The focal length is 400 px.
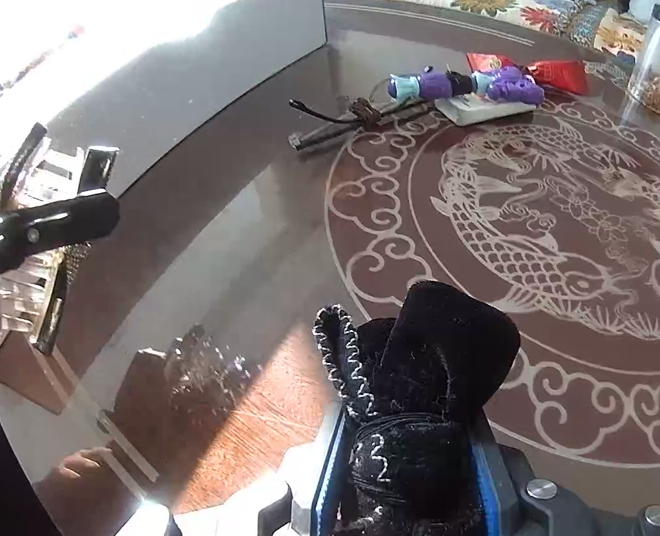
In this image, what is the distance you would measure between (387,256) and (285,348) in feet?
0.253

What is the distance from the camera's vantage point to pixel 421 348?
0.329 feet

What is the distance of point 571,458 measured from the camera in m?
0.142

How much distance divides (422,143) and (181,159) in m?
0.202

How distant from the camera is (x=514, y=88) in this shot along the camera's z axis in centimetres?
26.7

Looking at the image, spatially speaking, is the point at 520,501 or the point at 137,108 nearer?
the point at 520,501

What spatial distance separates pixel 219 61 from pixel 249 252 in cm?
20.9

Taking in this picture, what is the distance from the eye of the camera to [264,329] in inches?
8.25

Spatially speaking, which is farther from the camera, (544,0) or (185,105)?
(544,0)

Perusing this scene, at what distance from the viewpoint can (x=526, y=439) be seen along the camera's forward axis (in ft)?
0.499

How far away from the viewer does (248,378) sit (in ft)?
0.635

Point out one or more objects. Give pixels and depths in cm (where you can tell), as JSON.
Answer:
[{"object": "white box", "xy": [241, 35], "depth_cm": 32.9}, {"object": "brown glass table", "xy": [587, 230]}, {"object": "sparkling clip", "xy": [33, 281]}]

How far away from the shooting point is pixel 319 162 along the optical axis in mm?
285

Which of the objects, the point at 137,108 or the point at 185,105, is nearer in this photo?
the point at 137,108

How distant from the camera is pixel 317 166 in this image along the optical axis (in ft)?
0.927

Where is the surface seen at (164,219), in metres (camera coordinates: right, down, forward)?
(-0.124, -0.038, 0.278)

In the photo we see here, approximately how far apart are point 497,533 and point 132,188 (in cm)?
34.8

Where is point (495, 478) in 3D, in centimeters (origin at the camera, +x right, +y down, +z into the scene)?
(3.5, 4.6, 7.3)
